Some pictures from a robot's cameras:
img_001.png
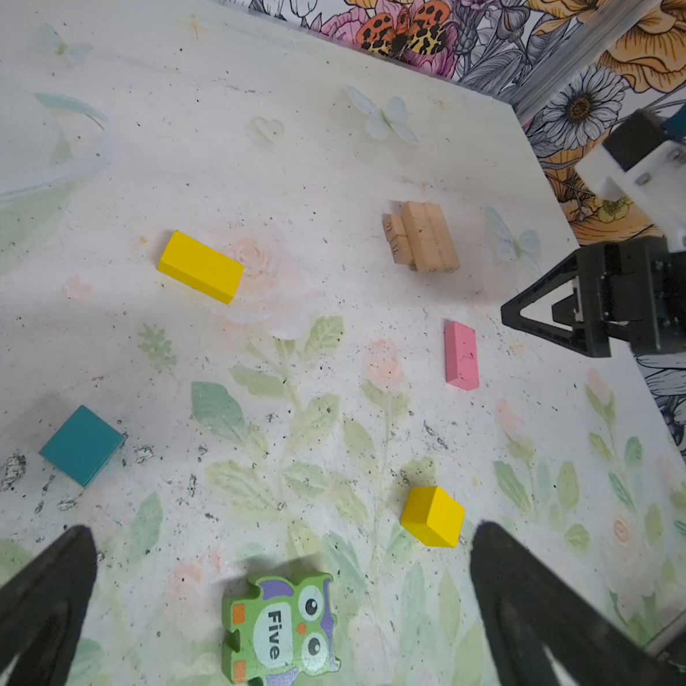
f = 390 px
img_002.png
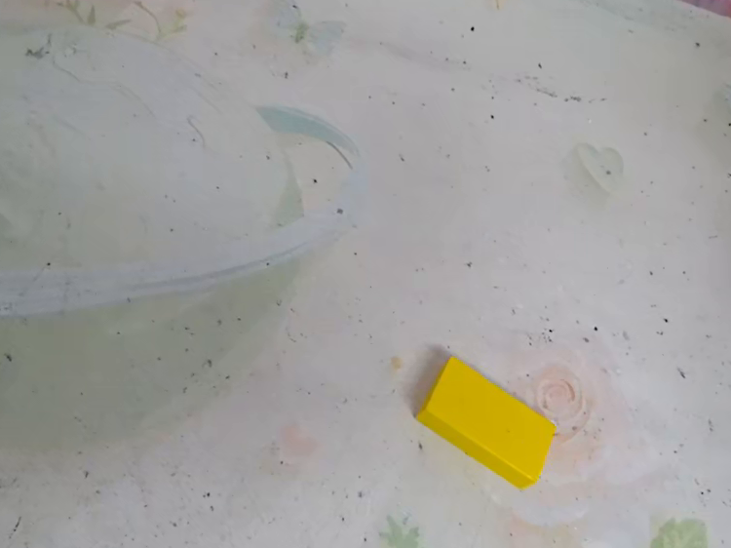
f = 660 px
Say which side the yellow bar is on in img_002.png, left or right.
right

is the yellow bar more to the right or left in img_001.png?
left

